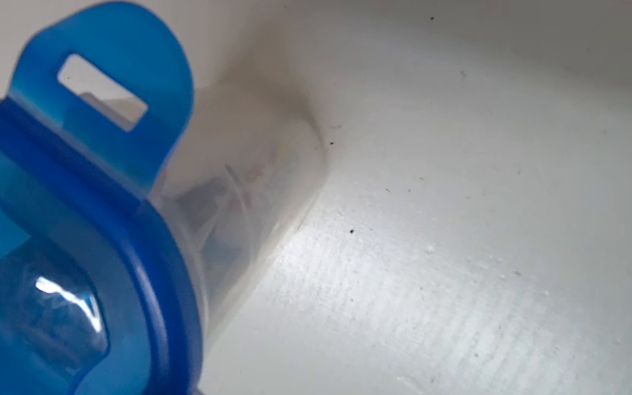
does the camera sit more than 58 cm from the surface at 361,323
no
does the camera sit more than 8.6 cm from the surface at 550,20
yes
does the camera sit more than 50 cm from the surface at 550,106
no
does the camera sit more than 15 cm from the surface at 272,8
yes
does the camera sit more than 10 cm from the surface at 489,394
yes
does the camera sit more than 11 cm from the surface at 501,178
yes
